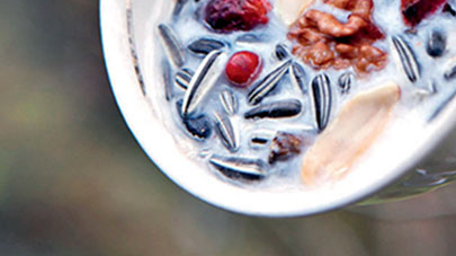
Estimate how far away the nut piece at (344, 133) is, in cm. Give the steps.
Edge pixels: (394, 82), (308, 184)
Actual size ≈ 2.6 cm
Size in the image = sqrt((394 - 308)^2 + (184 - 82)^2) = 133 px
Focal length ≈ 2520 px
Depth = focal length * actual size / size in the image = 2520 * 2.6 / 133 = 49.3 cm
